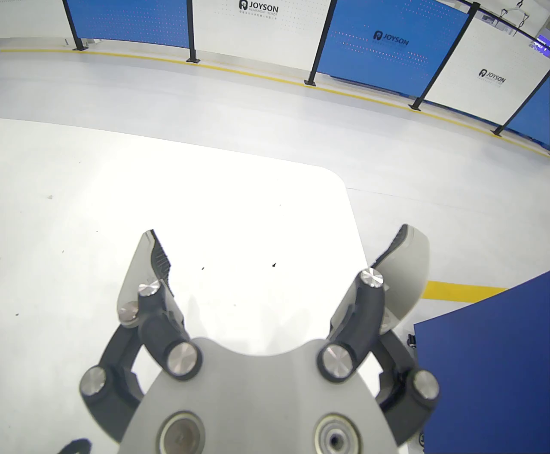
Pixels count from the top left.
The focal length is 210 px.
lens-to-spot at pixel (118, 8) distance: 1.94m
the spot at pixel (357, 59) camera range: 2.23m
the spot at pixel (459, 226) camera range: 1.33m
range to the spot at pixel (424, 325): 0.75m
distance from camera to the spot at pixel (379, 68): 2.27m
